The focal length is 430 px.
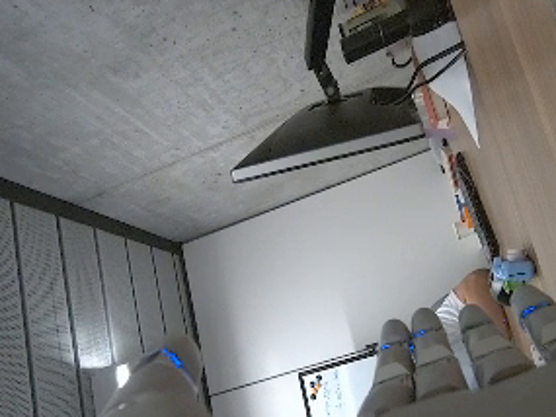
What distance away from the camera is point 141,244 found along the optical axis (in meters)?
2.450

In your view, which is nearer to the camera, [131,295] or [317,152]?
[317,152]

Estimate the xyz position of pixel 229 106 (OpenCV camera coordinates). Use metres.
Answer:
(-0.164, -0.333, 1.716)

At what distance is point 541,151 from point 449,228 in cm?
192.1

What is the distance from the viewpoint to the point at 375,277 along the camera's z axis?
2.254 meters

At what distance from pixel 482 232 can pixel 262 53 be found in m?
0.901

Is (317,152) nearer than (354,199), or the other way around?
(317,152)

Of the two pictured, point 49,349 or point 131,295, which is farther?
point 131,295

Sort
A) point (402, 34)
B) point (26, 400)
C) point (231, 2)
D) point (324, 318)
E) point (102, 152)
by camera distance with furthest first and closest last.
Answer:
point (324, 318), point (102, 152), point (26, 400), point (231, 2), point (402, 34)

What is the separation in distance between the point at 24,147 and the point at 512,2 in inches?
68.17

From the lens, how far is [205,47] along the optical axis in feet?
4.794

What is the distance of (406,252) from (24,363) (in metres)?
1.721

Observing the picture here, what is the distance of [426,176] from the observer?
2.301 m

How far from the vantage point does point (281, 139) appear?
0.926 meters

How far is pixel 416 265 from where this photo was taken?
218.8cm

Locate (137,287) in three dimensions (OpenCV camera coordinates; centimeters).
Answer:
(-69.8, 38.4, 229.8)

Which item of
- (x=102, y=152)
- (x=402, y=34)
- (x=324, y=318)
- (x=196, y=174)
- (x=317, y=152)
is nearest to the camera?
(x=402, y=34)

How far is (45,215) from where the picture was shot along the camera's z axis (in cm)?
198.1

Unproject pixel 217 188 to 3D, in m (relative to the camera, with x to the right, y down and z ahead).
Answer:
(-0.281, -0.078, 2.244)

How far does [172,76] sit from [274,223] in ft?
3.859

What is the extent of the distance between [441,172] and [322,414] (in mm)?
1319

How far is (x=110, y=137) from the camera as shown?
176.1cm

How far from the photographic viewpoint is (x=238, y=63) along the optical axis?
1.542 metres
